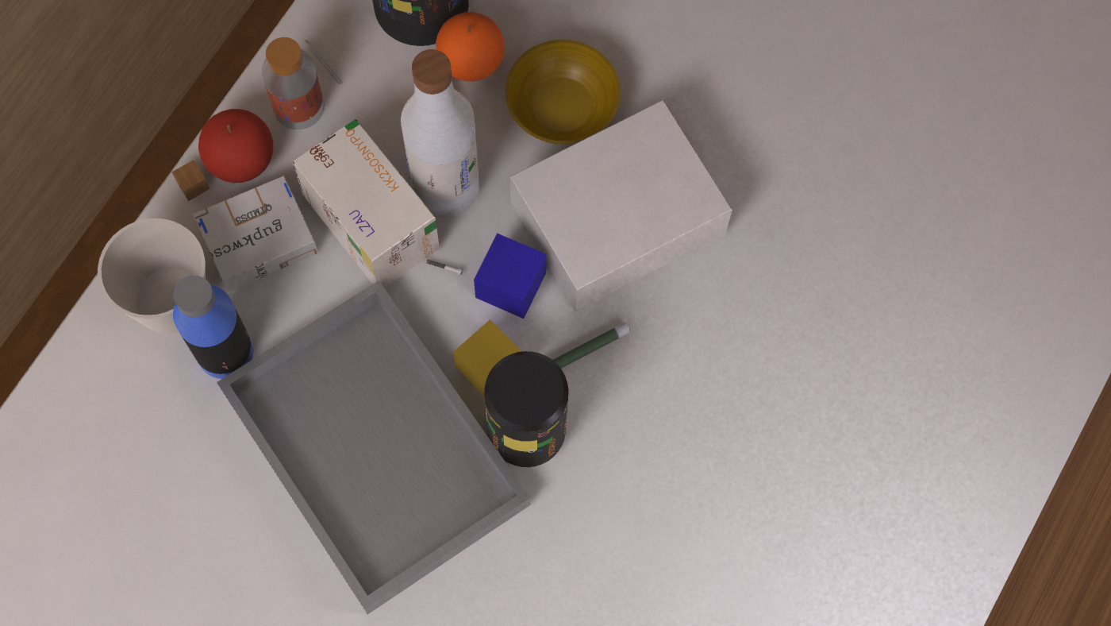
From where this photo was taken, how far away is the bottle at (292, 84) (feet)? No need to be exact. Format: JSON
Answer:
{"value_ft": 5}
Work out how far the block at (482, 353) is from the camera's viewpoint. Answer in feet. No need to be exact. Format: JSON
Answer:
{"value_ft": 5}
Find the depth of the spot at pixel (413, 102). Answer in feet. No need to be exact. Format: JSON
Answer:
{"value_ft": 4}
